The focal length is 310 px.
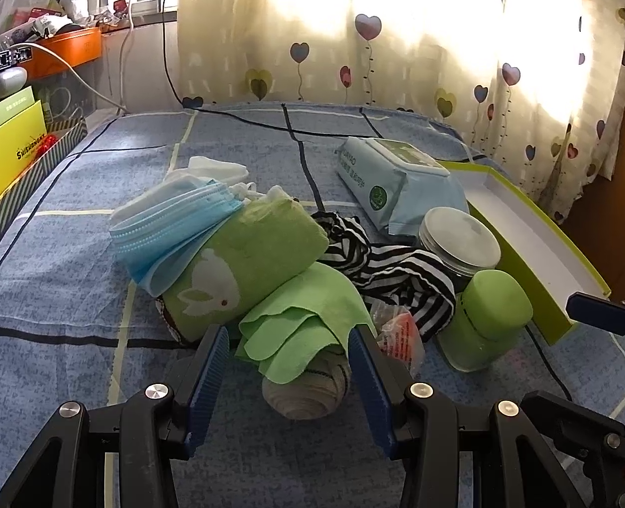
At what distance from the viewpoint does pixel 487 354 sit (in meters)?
0.173

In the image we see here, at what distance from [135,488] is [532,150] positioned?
1033mm

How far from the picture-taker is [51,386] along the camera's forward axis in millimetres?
129

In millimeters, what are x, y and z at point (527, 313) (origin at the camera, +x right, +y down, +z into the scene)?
(144, 38, 163)

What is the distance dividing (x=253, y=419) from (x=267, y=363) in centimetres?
4.3

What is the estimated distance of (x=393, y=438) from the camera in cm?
6.8

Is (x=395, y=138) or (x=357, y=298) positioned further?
(x=395, y=138)

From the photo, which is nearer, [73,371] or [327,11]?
[73,371]

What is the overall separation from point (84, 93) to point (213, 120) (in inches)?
14.44

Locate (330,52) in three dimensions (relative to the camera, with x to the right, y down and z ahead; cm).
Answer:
(4.8, -42.5, 54.6)

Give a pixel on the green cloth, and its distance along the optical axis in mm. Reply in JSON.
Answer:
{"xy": [308, 318], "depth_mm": 145}

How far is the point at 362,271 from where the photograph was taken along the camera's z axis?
214 mm

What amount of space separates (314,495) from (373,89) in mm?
751

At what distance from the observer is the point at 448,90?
638 mm

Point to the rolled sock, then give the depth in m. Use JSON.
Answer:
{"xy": [308, 391], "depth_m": 0.135}

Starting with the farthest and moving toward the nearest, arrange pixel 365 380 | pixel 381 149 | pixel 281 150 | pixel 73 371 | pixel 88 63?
pixel 88 63 > pixel 281 150 > pixel 381 149 > pixel 73 371 > pixel 365 380

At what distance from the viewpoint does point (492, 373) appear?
193mm

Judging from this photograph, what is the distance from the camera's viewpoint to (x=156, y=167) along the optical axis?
0.334 m

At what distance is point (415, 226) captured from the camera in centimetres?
26.1
